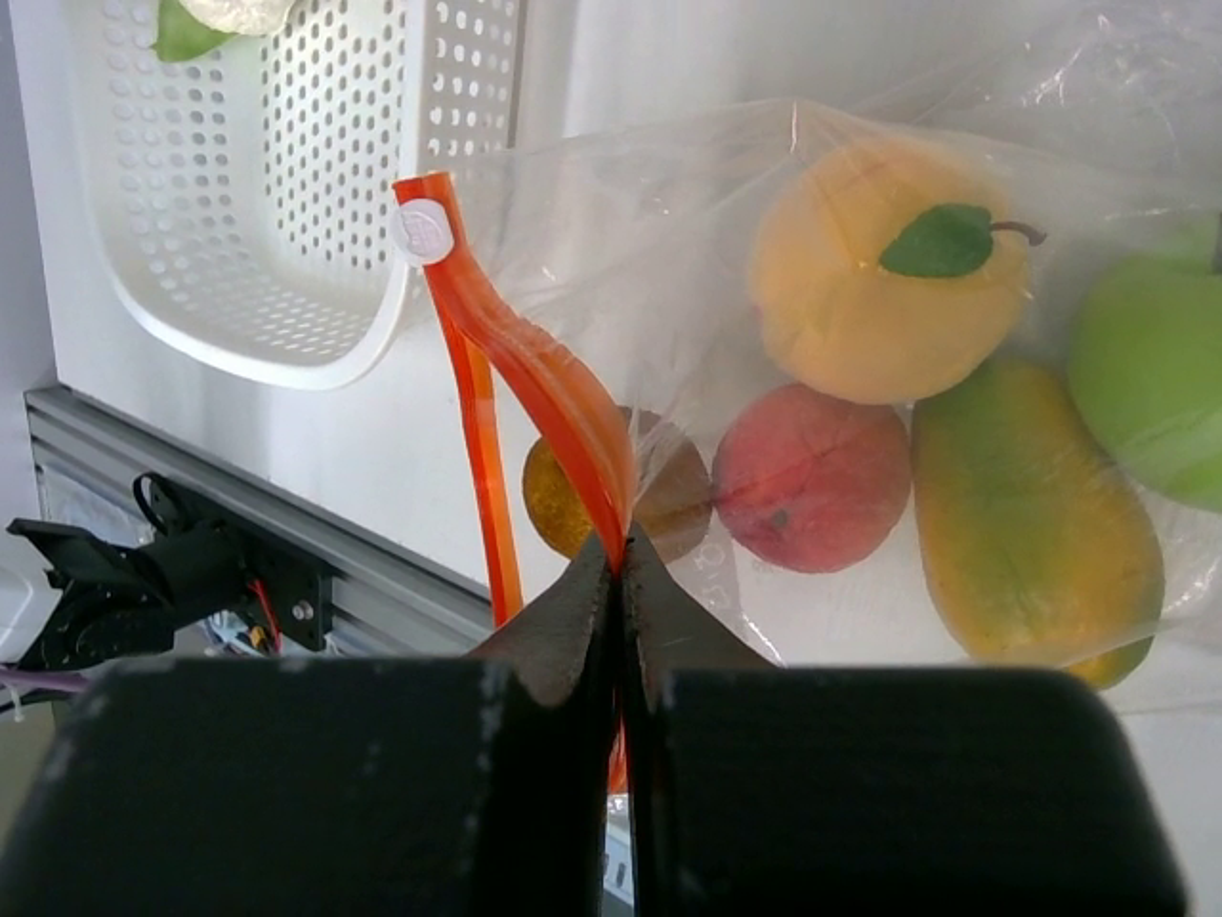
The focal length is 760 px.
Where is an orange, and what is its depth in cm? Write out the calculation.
Pixel: (869, 277)
Opposite edges: (788, 372), (984, 176)
Span in the image = √((984 − 788)² + (372 − 176)²) = 277 px
Actual span ≈ 9.2 cm
Distance from the camera = focal length × actual span / span in the image = 760 × 9.2 / 277 = 25.2 cm
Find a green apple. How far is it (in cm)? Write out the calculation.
Pixel: (1156, 365)
Opposite edges: (1144, 255), (1144, 484)
Span in the image = 484 − 255 = 229 px
Actual span ≈ 7.2 cm
Distance from the camera = focal length × actual span / span in the image = 760 × 7.2 / 229 = 23.9 cm
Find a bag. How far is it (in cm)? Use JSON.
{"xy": [764, 172], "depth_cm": 30.0}
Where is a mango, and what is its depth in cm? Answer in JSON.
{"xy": [1032, 516], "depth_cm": 22.8}
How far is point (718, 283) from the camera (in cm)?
31.2
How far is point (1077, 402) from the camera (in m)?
0.234
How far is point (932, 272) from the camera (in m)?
0.235
